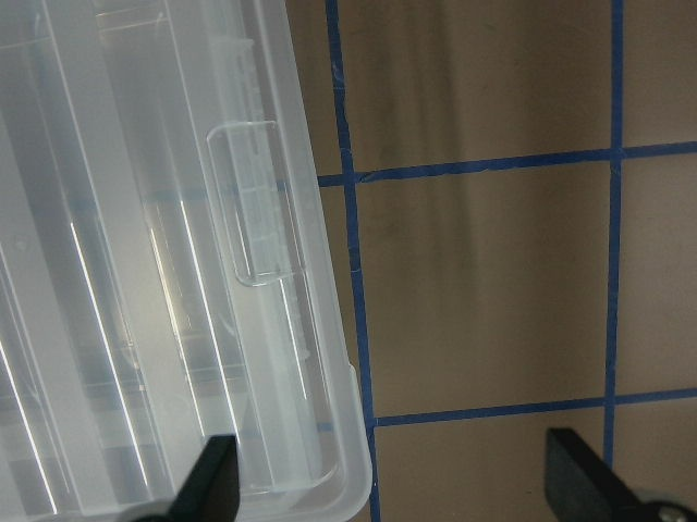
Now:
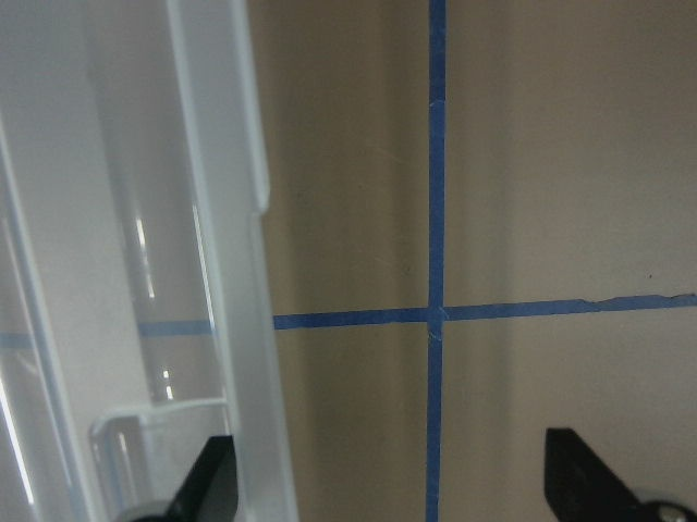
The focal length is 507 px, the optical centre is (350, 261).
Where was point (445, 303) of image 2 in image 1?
[624, 145]
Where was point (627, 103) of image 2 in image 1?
out of view
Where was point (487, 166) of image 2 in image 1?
[655, 35]
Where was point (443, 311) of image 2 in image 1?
[622, 151]
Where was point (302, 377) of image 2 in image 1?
[514, 208]
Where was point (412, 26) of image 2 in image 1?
out of view
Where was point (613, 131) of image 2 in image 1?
out of view
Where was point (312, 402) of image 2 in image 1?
[521, 229]
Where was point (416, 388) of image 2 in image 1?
[601, 215]
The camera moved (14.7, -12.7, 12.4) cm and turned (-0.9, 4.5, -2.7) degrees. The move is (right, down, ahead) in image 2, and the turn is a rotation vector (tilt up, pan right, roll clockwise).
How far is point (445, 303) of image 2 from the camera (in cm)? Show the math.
In image 1: (624, 145)
Lens distortion: small
Without the rotation = (624, 145) rotated by (0.9, -4.5, 2.7) degrees = (580, 153)
Shift in y = 153 − 303 = -150 px
Pixels from centre = 153 − 261 = -108 px
Depth = (focal length × move down − pixels from centre × move ahead) / shift = (507 × (-12.7) − (-108) × 12.4) / (-150) = (-6438.9 − (-1339.2)) / (-150) = -5099.7 / (-150) = 34.0 cm
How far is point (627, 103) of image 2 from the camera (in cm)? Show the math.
In image 1: out of view, so can't triangulate
Depth by eye ≈ 31.5 cm
